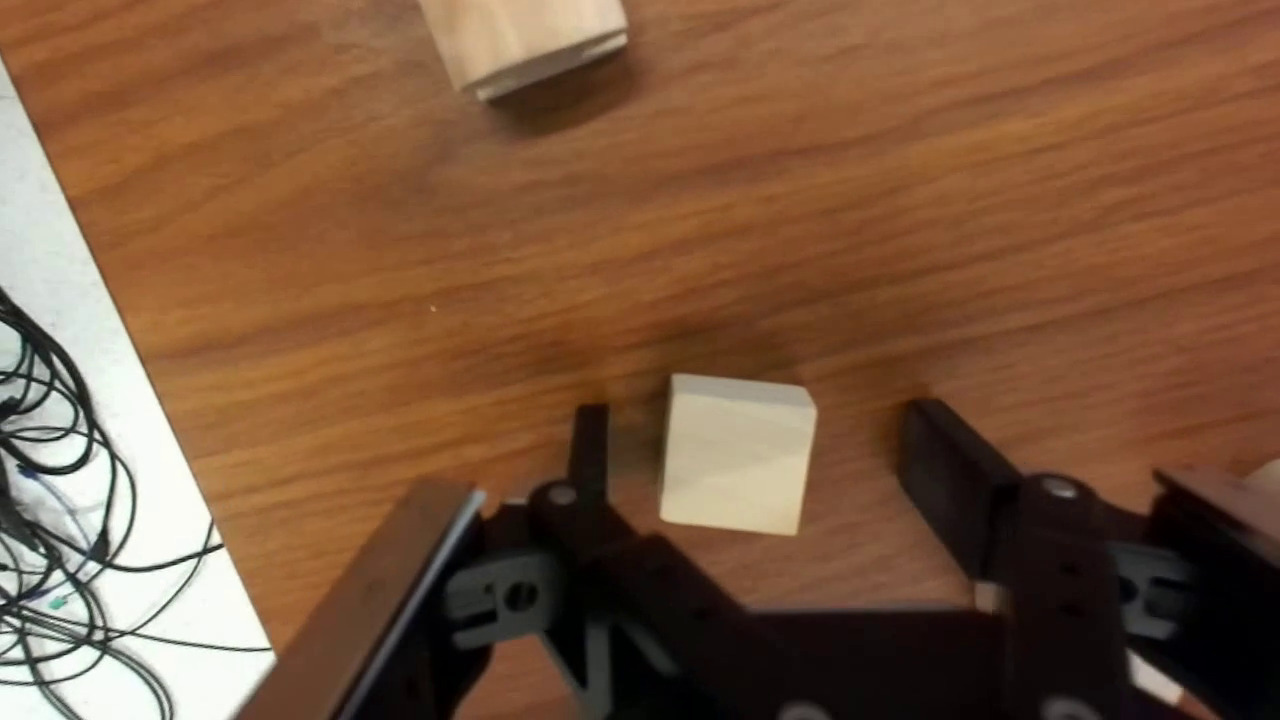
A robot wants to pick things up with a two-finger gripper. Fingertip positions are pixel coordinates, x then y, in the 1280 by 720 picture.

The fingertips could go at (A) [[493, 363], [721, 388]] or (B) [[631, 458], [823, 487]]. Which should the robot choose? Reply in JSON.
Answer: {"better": "B", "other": "finger_hits_object"}

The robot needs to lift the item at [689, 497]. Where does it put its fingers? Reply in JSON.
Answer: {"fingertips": [[619, 434], [845, 447]]}

